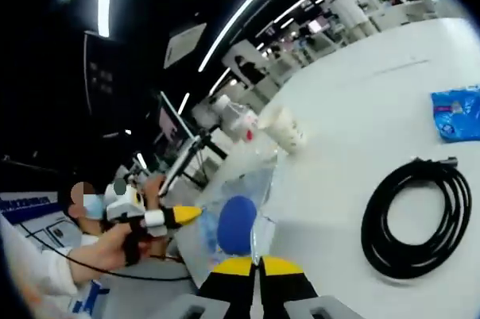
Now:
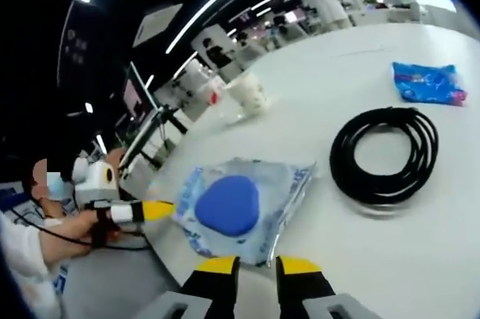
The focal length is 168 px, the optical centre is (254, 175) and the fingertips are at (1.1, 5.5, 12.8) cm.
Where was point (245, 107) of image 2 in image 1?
[281, 145]
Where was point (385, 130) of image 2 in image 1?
[421, 184]
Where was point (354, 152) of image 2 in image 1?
[387, 216]
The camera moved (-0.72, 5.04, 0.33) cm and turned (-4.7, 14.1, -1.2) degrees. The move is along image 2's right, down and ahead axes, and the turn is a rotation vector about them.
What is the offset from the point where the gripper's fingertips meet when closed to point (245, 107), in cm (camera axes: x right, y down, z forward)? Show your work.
In image 1: (281, 145)
Lens distortion: too large to triangulate
Estimated depth ≈ 30.8 cm
Right of the camera ≈ -1.6 cm
Down from the camera ≈ -13.2 cm
From the fingertips = (right, down, depth) - fingertips = (-1.6, -13.2, 30.8) - (1.1, 5.5, 12.8) = (-2.7, -18.7, 18.0) cm
Is that point where the fingertips would close? no
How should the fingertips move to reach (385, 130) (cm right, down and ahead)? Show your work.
In image 1: (421, 184)
Lens distortion: too large to triangulate
Estimated depth ≈ 13.4 cm
Right of the camera ≈ 13.9 cm
Down from the camera ≈ -4.8 cm
From the fingertips = (right, down, depth) - fingertips = (13.9, -4.8, 13.4) - (1.1, 5.5, 12.8) = (12.8, -10.3, 0.6) cm
Is that point where the fingertips would close? no
